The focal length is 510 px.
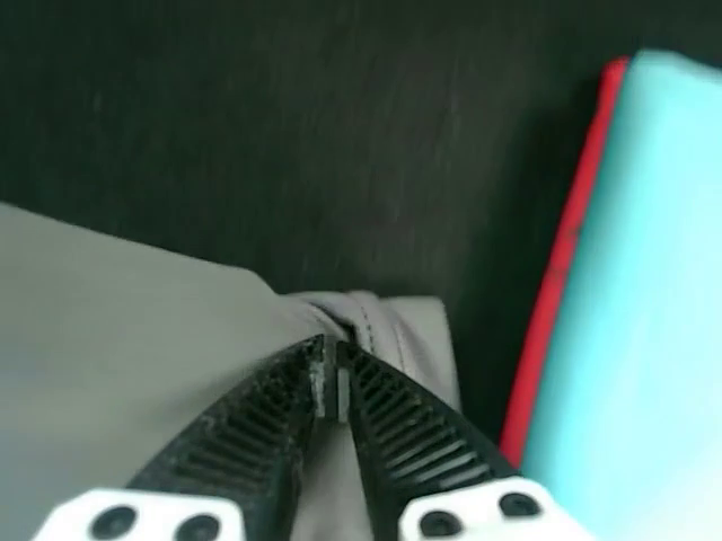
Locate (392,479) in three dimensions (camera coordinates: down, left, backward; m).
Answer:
(0.037, -0.006, -0.088)

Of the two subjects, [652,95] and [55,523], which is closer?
[55,523]

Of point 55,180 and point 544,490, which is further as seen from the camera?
point 55,180

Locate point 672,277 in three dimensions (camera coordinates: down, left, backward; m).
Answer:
(0.003, -0.069, -0.112)

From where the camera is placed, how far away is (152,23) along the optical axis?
0.132 meters

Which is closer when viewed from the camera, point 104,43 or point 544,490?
point 544,490

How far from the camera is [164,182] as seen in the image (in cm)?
13.5

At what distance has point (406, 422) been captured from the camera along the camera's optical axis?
101mm

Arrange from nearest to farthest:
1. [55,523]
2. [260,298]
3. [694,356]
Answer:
[55,523], [694,356], [260,298]

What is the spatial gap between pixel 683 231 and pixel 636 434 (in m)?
0.045

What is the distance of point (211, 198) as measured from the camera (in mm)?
136

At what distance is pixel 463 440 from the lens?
9.5 centimetres

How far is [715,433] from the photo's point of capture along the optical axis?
0.112m

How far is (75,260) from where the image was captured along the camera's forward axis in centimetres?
13.0

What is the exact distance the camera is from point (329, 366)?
0.424 feet

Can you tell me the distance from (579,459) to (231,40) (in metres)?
0.131

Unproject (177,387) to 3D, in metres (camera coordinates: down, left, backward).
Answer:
(0.031, 0.045, -0.130)

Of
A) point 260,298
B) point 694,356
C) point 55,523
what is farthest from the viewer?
point 260,298

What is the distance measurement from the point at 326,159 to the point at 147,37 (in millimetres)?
55

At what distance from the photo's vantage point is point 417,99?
139 mm

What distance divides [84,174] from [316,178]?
60 mm

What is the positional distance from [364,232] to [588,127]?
0.068 metres

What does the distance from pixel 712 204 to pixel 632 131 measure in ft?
0.077
